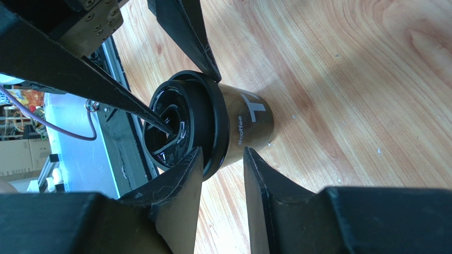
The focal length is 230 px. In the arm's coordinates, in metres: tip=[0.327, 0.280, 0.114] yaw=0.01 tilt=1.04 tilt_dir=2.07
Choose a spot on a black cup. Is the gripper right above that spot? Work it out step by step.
Black cup: at (217, 115)
Going straight down, the gripper lands at: (231, 150)
Gap right in the image ≈ -0.004 m
Gap up in the image ≈ 0.024 m
Image right, in the arm's axes = (cos(yaw), sin(yaw)) = (cos(0.01), sin(0.01)) = (1.000, 0.010)
Image up, in the arm's axes = (-sin(yaw), cos(yaw)) = (-0.010, 1.000)
Move = gap right · image right + gap up · image up = -0.004 · (1.000, 0.010) + 0.024 · (-0.010, 1.000) = (-0.004, 0.024) m
Goal = tip + move = (0.327, 0.280) + (-0.004, 0.024) = (0.323, 0.304) m
Length of the move = √((-0.004)² + 0.024²) = 0.024 m
Lined up (within 0.02 m)? 0.024 ≥ 0.02, so no
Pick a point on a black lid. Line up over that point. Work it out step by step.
Black lid: at (187, 102)
Going straight down, the gripper lands at: (231, 150)
Gap right in the image ≈ -0.019 m
Gap up in the image ≈ 0.033 m
Image right, in the arm's axes = (cos(yaw), sin(yaw)) = (cos(0.01), sin(0.01)) = (1.000, 0.010)
Image up, in the arm's axes = (-sin(yaw), cos(yaw)) = (-0.010, 1.000)
Move = gap right · image right + gap up · image up = -0.019 · (1.000, 0.010) + 0.033 · (-0.010, 1.000) = (-0.019, 0.033) m
Goal = tip + move = (0.327, 0.280) + (-0.019, 0.033) = (0.308, 0.313) m
Length of the move = √((-0.019)² + 0.033²) = 0.038 m
Lined up before the move (within 0.02 m)? 0.038 ≥ 0.02, so no
